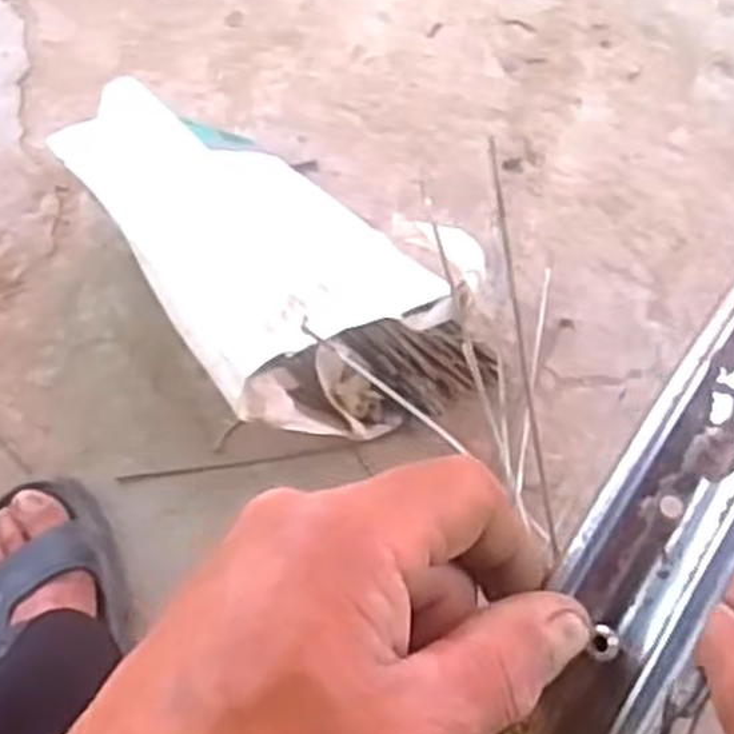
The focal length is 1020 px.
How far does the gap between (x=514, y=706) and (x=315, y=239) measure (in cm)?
49.8

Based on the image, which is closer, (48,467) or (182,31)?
(48,467)

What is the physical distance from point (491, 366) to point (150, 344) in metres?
0.279

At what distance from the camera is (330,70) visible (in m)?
0.905

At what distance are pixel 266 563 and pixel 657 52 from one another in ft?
2.614

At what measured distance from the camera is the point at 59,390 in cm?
82.9

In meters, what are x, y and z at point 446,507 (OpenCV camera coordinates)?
(0.019, 0.033, 0.258)

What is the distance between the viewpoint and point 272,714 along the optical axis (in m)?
0.229

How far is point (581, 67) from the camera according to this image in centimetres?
90.9

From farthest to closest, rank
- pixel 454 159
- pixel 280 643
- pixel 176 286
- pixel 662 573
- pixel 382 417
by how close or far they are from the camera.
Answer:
1. pixel 454 159
2. pixel 382 417
3. pixel 176 286
4. pixel 662 573
5. pixel 280 643

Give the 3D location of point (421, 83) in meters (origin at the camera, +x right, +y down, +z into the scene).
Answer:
(0.049, -0.256, 0.898)

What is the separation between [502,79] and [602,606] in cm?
69.4

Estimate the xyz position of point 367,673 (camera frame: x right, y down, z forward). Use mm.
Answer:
(0, 67, 236)

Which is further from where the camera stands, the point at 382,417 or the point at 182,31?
the point at 182,31

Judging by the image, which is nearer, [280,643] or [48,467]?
[280,643]

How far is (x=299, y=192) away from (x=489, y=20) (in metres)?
0.288

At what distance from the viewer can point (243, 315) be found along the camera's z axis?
0.653 metres

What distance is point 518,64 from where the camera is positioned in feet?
2.977

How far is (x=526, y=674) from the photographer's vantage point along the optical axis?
25.6 cm

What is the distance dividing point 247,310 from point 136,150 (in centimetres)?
17.8

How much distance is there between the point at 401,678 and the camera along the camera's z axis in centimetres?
24.2

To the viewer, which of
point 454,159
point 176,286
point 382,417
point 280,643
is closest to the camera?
point 280,643

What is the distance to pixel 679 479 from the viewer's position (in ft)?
0.978
